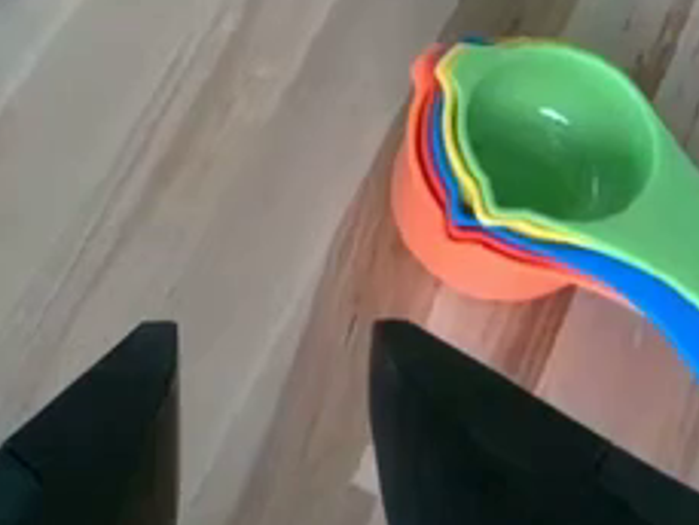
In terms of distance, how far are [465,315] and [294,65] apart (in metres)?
0.12

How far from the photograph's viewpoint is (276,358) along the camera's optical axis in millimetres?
354

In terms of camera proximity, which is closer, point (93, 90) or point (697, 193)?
point (697, 193)

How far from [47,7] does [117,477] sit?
35.3 centimetres

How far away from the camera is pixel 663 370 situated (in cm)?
37.9

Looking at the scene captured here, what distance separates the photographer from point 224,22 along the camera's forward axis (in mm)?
396

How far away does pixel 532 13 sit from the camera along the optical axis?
42.3cm

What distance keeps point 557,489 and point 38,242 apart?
0.31m

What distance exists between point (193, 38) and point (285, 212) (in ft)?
0.27

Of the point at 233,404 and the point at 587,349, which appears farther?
the point at 587,349

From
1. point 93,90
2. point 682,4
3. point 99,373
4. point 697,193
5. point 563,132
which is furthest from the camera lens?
point 682,4

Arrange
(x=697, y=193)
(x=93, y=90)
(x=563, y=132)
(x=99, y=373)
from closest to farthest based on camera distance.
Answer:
(x=99, y=373), (x=697, y=193), (x=563, y=132), (x=93, y=90)

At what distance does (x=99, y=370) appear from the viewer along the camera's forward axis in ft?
0.29

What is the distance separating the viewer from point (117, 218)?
36.0cm

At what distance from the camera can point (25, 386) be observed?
1.097 feet

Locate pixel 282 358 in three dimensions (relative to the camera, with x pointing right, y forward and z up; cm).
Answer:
(-2.5, 35.4, -3.4)

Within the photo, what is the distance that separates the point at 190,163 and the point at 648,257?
164 millimetres

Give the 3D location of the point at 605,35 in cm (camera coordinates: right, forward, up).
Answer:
(10.4, 42.5, 9.5)

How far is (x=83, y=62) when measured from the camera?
14.91 inches

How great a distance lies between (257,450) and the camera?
0.34 metres

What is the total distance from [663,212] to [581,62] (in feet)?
0.18

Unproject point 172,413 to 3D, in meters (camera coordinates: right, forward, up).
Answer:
(-0.016, 0.088, -0.013)

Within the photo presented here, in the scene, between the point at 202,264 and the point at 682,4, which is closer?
the point at 202,264
